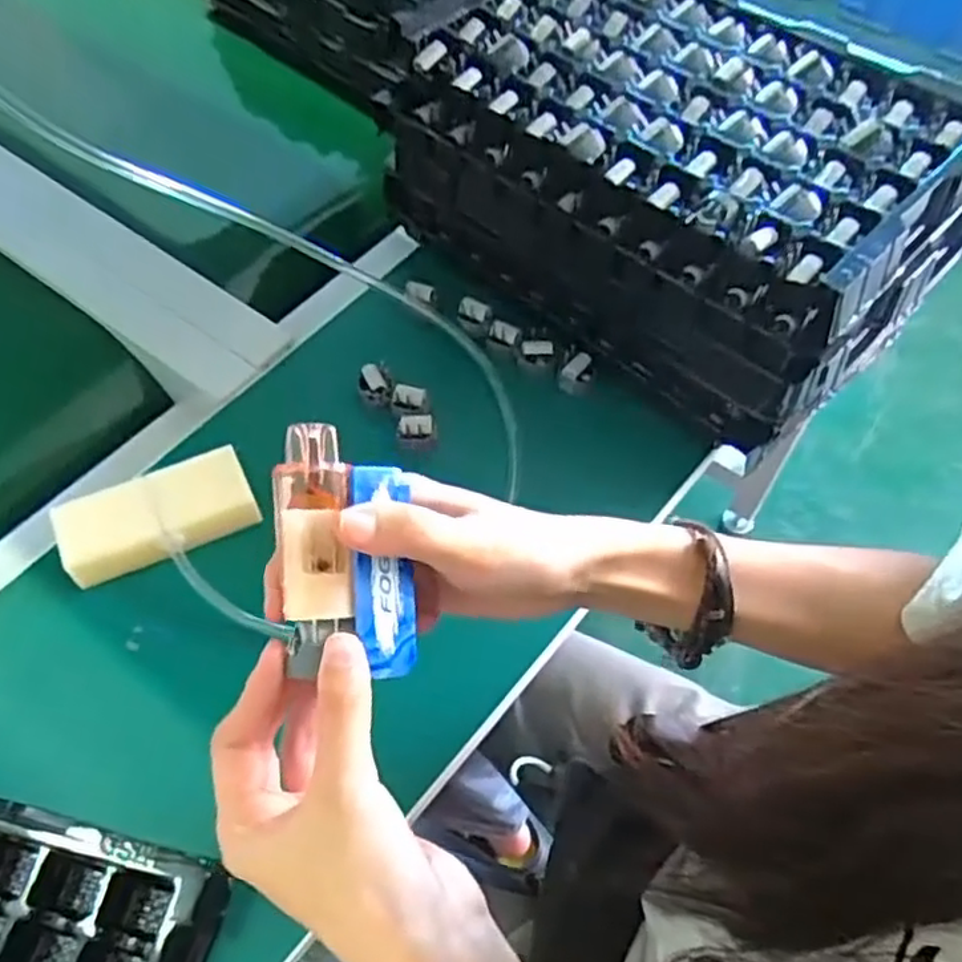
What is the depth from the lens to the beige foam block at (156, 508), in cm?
51.8
